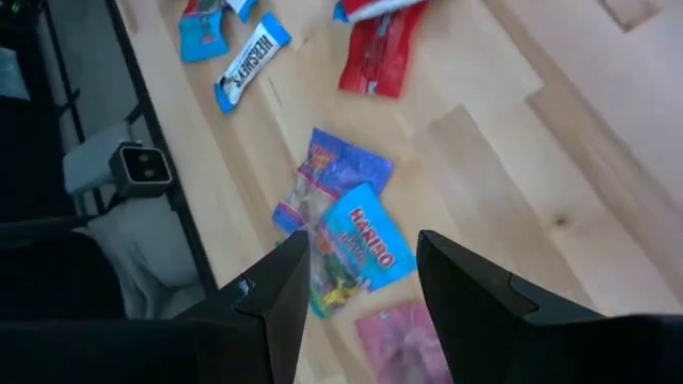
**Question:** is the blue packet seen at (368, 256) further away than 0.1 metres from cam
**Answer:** yep

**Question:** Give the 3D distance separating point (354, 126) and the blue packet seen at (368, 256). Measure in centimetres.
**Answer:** roughly 9.8 centimetres

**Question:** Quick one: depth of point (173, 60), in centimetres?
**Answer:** roughly 37.9 centimetres

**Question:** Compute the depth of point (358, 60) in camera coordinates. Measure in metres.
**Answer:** roughly 0.261 metres

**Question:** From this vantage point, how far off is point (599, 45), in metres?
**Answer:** roughly 0.191 metres

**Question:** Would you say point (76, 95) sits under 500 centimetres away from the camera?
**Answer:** yep

